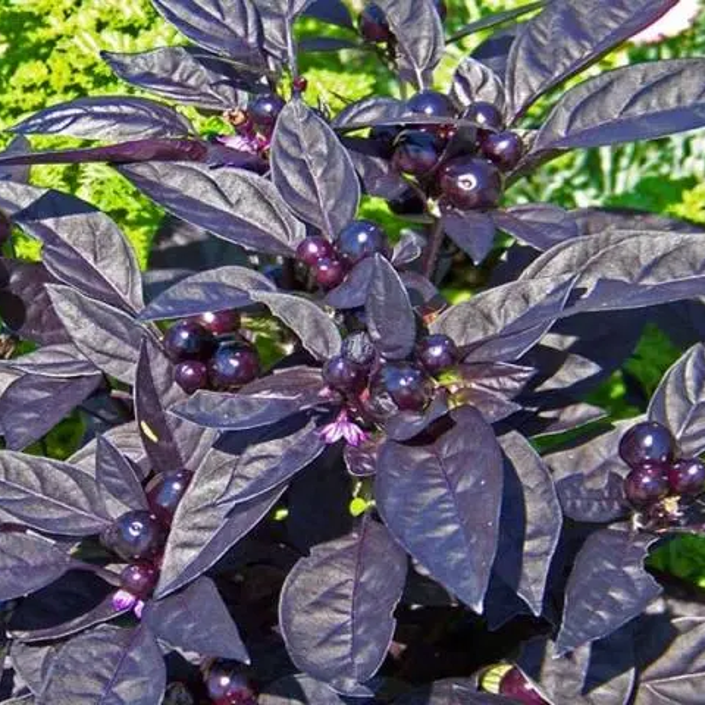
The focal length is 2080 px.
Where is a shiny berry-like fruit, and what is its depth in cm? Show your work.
Pixel: (470, 184)
Edge pixels: (439, 176), (500, 190)
Span in the image = sqrt((500 - 439)^2 + (190 - 176)^2) = 63 px
Physical span ≈ 1.5 cm
Distance = focal length * physical span / span in the image = 2080 * 1.5 / 63 = 49.5 cm
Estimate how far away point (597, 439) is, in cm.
52.4
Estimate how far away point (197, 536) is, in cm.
47.6
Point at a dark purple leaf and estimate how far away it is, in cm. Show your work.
Pixel: (447, 503)
Edge pixels: (458, 410), (463, 601)
Span in the image = sqrt((463 - 458)^2 + (601 - 410)^2) = 191 px
Physical span ≈ 4.1 cm
Distance = focal length * physical span / span in the image = 2080 * 4.1 / 191 = 44.6 cm
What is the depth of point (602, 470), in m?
0.52
